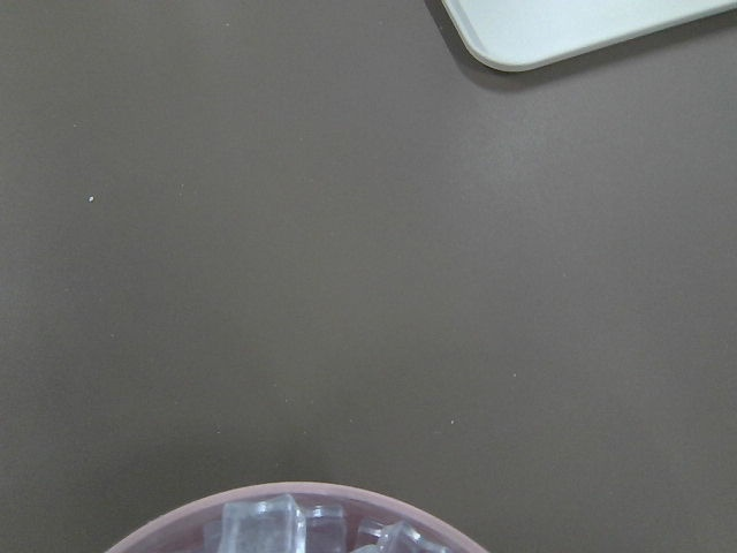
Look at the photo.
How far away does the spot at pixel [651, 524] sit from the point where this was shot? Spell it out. Twenty-six centimetres
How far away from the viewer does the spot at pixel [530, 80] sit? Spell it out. Thirty-five centimetres
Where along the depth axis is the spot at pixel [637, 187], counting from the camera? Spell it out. Thirty-two centimetres
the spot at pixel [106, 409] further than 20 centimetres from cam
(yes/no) Yes
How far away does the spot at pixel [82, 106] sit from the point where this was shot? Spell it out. Thirty-six centimetres
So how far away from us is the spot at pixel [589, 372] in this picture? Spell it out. Twenty-eight centimetres
